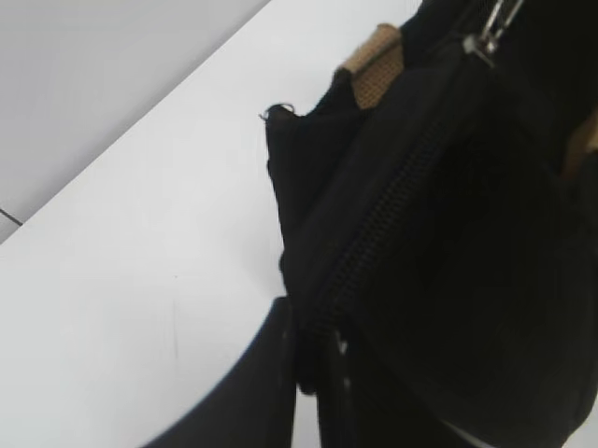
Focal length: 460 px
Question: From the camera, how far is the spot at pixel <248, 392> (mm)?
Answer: 76mm or so.

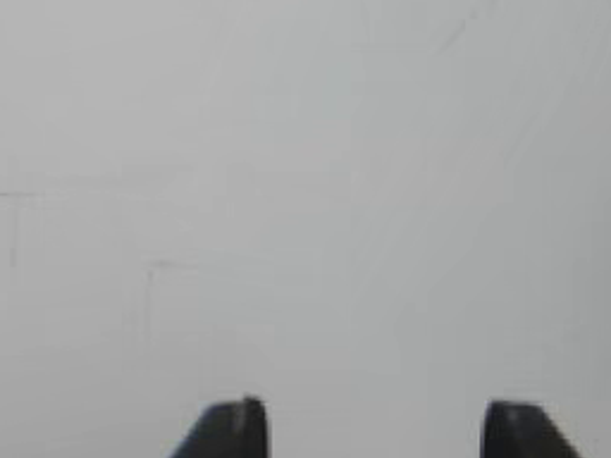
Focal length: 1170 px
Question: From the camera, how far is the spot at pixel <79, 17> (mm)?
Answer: 473mm or so.

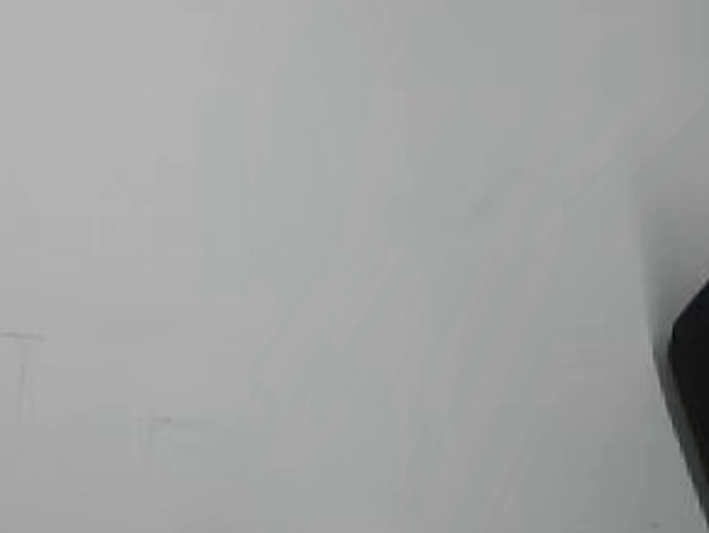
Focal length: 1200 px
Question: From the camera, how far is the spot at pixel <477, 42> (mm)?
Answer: 589mm or so.

